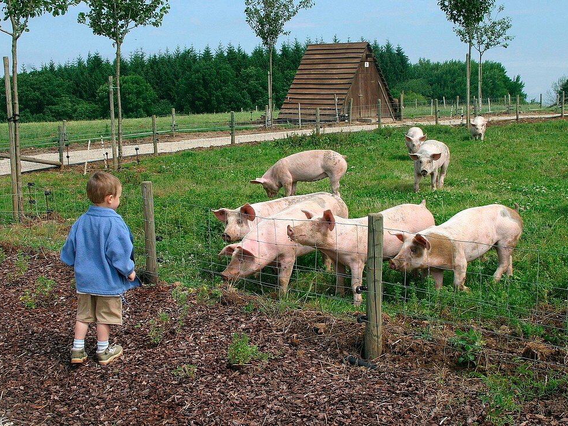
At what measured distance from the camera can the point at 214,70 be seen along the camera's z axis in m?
67.7

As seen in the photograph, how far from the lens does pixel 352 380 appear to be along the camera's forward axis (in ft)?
15.6

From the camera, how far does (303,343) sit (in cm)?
543

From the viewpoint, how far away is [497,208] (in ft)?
24.8

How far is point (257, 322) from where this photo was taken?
5854 millimetres

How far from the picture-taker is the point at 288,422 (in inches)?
169

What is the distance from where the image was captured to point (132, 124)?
42.2 meters

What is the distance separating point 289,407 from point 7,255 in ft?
18.7

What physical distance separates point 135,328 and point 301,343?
1665 millimetres

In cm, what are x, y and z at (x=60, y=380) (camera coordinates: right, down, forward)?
(-188, 141, 509)

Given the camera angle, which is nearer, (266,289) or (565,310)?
(565,310)

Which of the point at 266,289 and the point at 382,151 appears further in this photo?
the point at 382,151

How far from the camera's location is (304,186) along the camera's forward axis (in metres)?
14.0

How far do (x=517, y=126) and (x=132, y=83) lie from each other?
4830cm

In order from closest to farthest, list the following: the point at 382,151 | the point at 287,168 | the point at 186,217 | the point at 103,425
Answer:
the point at 103,425, the point at 186,217, the point at 287,168, the point at 382,151

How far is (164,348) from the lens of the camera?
5489 mm

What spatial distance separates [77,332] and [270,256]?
9.01 ft

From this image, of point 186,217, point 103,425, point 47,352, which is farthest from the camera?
point 186,217

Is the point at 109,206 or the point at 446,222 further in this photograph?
the point at 446,222

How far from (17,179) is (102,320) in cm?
656

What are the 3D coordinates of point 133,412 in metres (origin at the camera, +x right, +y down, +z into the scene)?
(-1.14, 1.51, 4.57)

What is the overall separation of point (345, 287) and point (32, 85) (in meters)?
65.7

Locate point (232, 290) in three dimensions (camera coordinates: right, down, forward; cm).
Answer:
(-56, 85, 662)
